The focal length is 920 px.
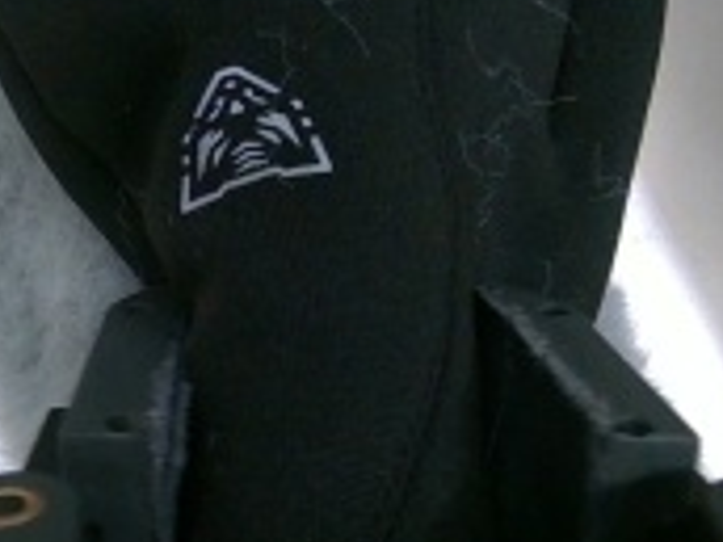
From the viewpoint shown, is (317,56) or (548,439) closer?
(548,439)

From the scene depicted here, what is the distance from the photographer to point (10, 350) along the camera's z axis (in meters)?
0.169

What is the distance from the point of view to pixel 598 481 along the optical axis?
0.078 m

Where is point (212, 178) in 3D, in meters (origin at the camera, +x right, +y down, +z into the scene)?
(-0.017, -0.010, 0.102)

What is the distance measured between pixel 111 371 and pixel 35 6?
0.059 metres

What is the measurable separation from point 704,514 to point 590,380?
0.015 metres

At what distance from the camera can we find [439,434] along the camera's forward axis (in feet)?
0.299

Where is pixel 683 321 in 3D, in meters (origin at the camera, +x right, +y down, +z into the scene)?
(0.068, 0.011, 0.204)

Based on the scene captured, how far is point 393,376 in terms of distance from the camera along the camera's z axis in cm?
9.2

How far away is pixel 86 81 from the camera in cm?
11.9

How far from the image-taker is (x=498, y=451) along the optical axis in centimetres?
9.2

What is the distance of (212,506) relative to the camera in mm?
84

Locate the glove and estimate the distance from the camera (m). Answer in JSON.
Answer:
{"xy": [313, 52], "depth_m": 0.110}

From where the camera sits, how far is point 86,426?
0.075 m

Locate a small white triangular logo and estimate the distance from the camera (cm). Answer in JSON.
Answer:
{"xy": [250, 136], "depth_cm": 10.4}

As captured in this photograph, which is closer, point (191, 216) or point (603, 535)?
point (603, 535)

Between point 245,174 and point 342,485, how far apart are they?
0.036 meters

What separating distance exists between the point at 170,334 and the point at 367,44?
0.144 feet
